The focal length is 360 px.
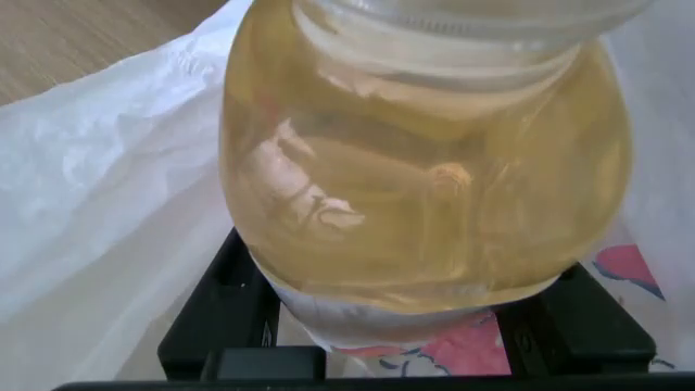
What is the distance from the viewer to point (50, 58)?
0.19 metres

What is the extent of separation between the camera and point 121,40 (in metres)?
0.20

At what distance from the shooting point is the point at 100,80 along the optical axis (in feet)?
0.60

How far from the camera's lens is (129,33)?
7.93 inches

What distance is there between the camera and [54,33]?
0.646 ft

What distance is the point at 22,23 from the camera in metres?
0.20

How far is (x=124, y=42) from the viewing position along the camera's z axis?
198 mm

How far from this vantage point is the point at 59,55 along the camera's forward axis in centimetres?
18.9
